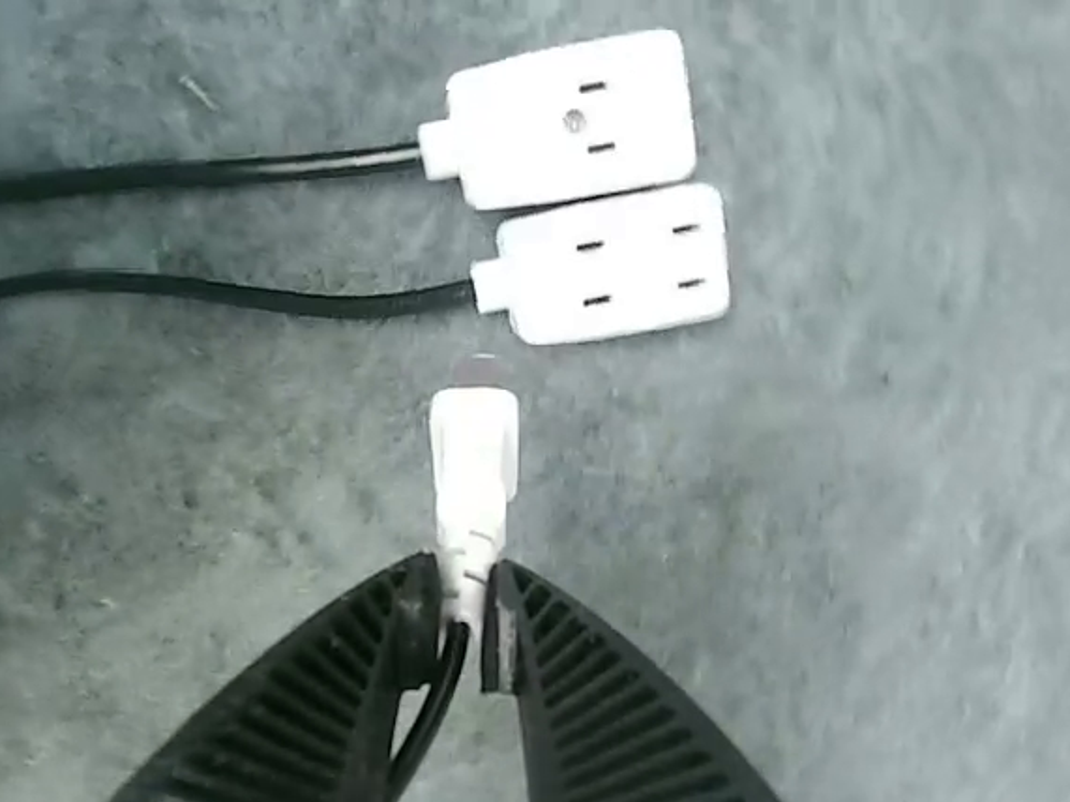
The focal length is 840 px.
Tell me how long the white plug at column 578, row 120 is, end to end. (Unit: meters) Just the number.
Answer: 0.058
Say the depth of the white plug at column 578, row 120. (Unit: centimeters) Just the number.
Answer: 17.7
